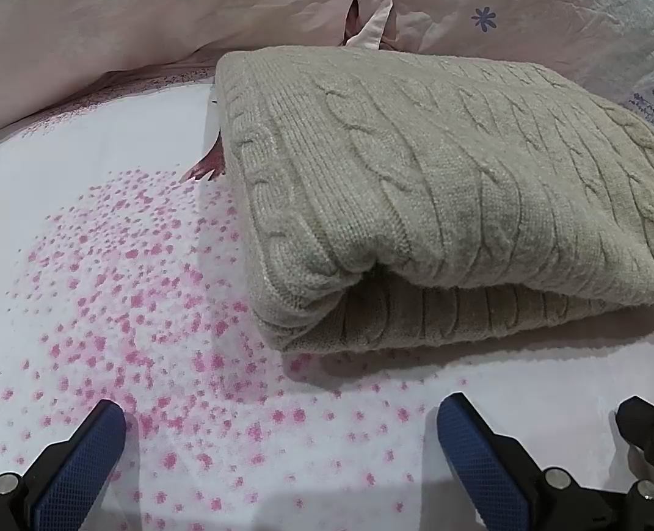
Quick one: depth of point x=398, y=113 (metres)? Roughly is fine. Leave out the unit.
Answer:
0.10
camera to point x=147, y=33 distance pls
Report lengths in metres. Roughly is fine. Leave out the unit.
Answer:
0.22
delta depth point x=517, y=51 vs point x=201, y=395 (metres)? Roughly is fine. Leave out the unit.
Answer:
0.14
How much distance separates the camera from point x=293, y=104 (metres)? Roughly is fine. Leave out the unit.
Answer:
0.11
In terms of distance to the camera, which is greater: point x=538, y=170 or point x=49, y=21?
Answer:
point x=49, y=21
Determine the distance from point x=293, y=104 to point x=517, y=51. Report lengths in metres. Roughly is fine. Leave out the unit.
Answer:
0.25
